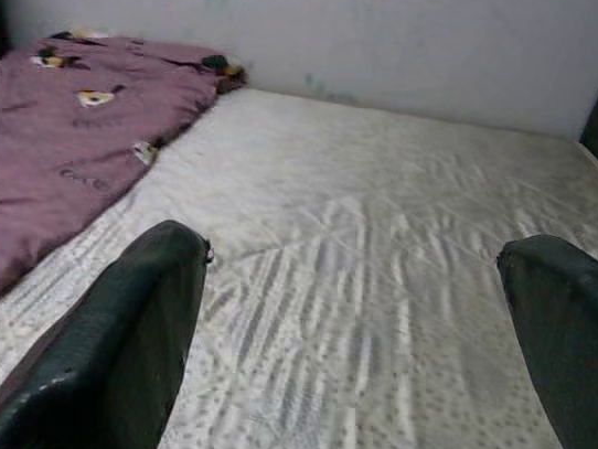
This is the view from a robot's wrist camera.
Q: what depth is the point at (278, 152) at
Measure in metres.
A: about 1.021 m
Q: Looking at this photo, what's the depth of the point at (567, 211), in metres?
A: about 0.926 m
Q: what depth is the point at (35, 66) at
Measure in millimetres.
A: about 1224 mm
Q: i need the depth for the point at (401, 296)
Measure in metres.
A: about 0.659 m
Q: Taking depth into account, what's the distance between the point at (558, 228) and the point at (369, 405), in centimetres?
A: about 59.8 cm
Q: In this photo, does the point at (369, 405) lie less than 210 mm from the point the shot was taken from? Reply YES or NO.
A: NO
